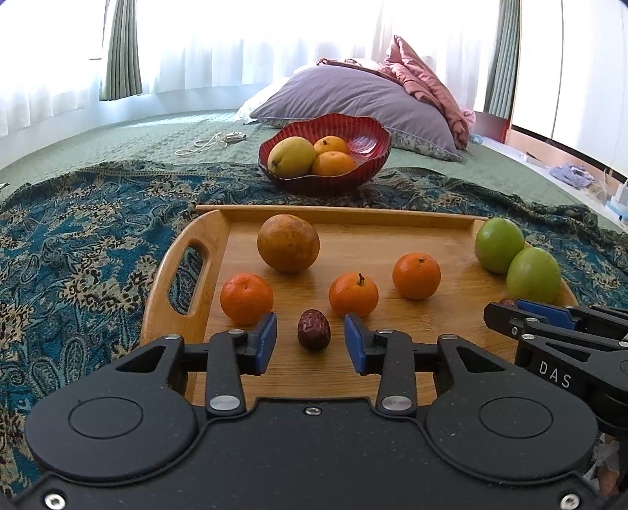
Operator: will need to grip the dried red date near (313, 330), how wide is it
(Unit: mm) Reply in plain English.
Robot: I'd estimate 20 millimeters.
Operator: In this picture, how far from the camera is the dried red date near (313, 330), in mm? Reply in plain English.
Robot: Depth: 176 millimeters.
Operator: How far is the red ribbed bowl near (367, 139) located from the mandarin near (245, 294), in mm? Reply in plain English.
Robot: Best guess: 387 millimeters.
